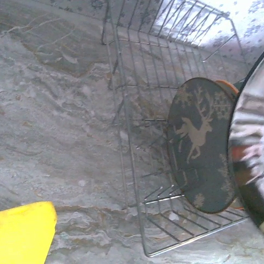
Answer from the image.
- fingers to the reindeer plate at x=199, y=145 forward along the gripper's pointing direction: 0.250 meters
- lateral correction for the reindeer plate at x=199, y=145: right
